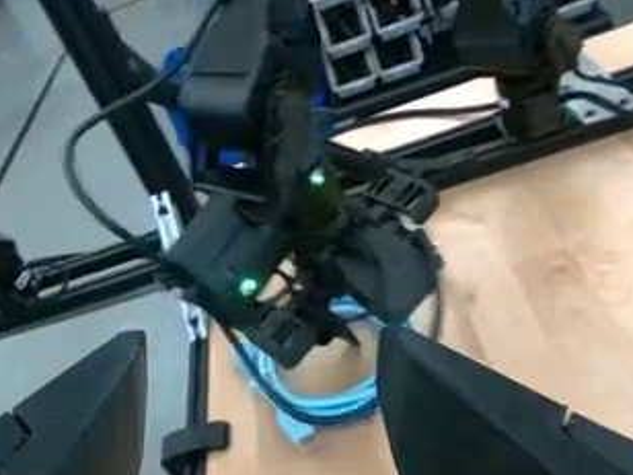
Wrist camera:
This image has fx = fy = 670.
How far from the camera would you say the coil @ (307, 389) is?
Close to 554 mm.
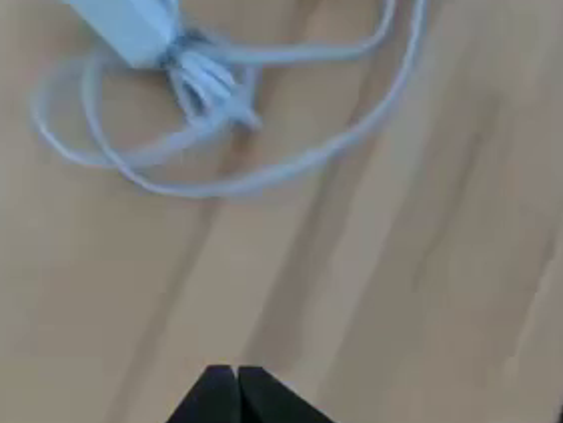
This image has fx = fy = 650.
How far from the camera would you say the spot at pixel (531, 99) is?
Close to 378 mm.
